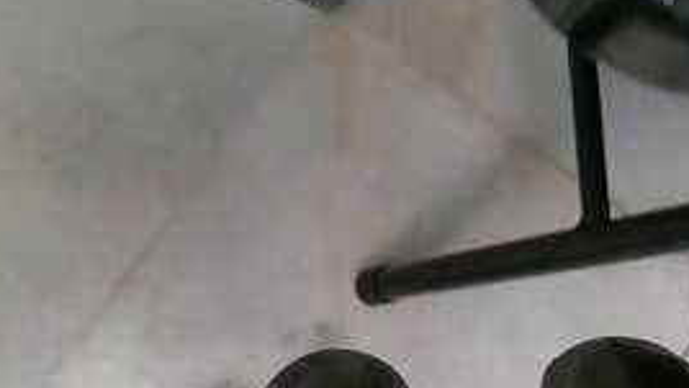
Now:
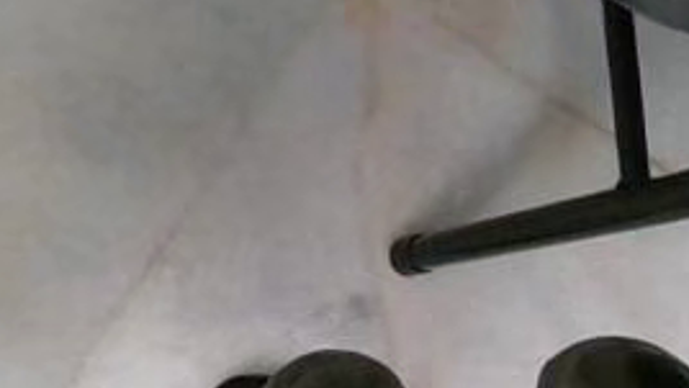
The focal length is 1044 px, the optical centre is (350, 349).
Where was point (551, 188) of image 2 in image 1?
[512, 225]
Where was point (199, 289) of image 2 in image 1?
[167, 313]
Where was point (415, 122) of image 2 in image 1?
[383, 156]
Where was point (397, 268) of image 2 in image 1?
[363, 298]
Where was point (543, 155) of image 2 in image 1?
[506, 192]
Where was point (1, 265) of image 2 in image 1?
out of view
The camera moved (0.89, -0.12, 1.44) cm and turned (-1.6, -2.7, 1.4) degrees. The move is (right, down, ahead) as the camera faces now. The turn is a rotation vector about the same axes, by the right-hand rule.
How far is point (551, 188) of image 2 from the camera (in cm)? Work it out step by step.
In image 1: (512, 225)
Lens distortion: small
With the camera's turn undone = (512, 225) rotated by (1.6, 2.7, -1.4) degrees = (560, 190)
Parallax in x = 560 − 551 = 9 px, too small to triangulate
Depth by eye ≈ 65.2 cm
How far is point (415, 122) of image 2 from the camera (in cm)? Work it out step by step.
In image 1: (383, 156)
Lens distortion: small
With the camera's turn undone = (383, 156) rotated by (1.6, 2.7, -1.4) degrees = (428, 124)
Parallax in x = 428 − 415 = 13 px
Pixels from centre = 428 − 350 = 78 px
Depth = (focal length × move right − pixels from centre × move ahead) ÷ parallax = (1044 × 0.89 − 78 × 1.44) ÷ 13 = (929.16 − 112.32) ÷ 13 = 816.84 ÷ 13 = 62.8 cm
